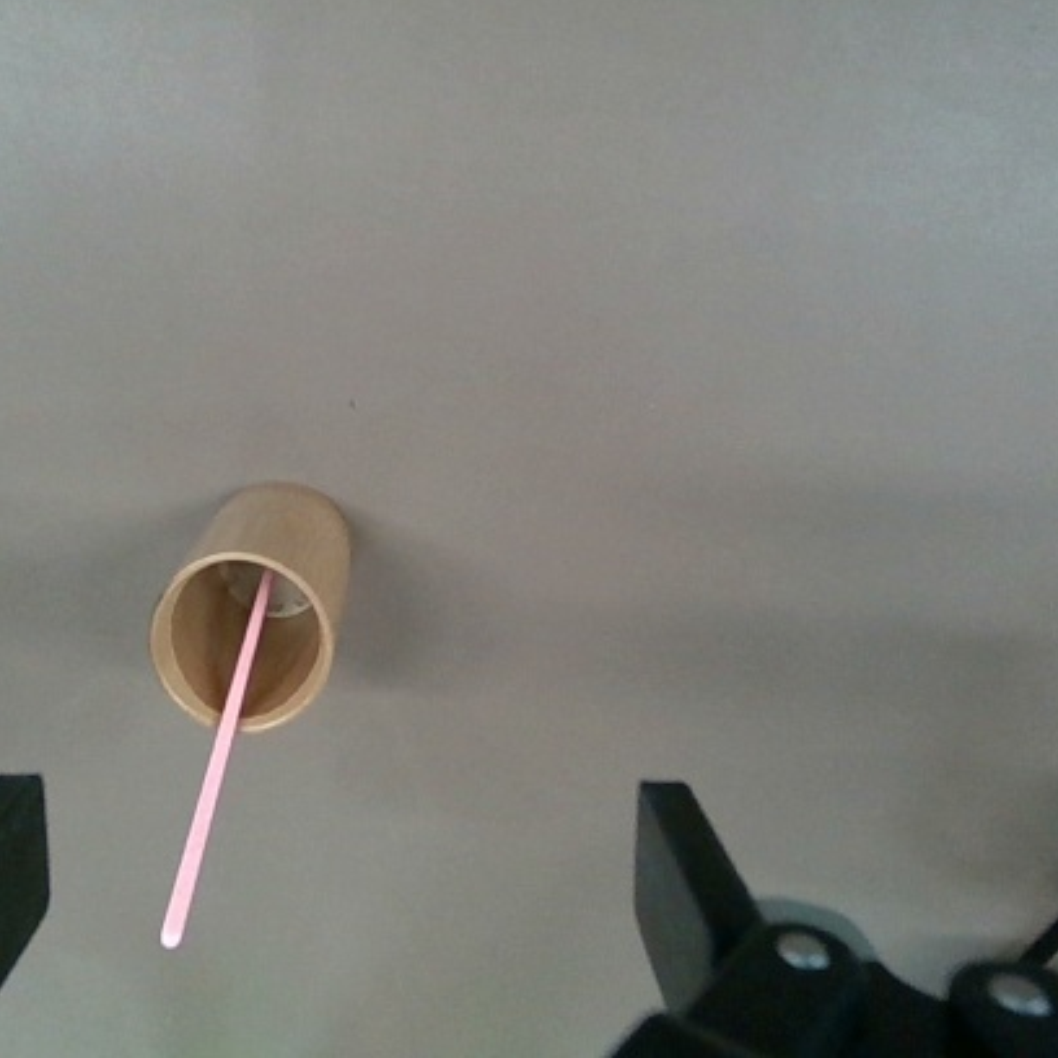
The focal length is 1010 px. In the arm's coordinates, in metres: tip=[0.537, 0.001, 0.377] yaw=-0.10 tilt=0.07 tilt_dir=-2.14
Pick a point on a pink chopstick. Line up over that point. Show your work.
Pink chopstick: at (180, 908)
Going straight down, the gripper lands at: (413, 424)
Gap right in the picture ≈ -0.083 m
Gap up in the picture ≈ -0.147 m
Picture right, in the arm's axes = (cos(yaw), sin(yaw)) = (cos(-0.10), sin(-0.10)) = (0.995, -0.100)
Picture up, in the arm's axes = (-sin(yaw), cos(yaw)) = (0.100, 0.995)
Move = gap right * picture right + gap up * picture up = -0.083 * (0.995, -0.100) + (-0.147) * (0.100, 0.995) = (-0.097, -0.138) m
Goal = tip + move = (0.537, 0.001) + (-0.097, -0.138) = (0.440, -0.137) m
Length of the move = sqrt((-0.097)^2 + (-0.138)^2) = 0.169 m
Lined up already (within 0.02 m)? 0.169 >= 0.02, so no
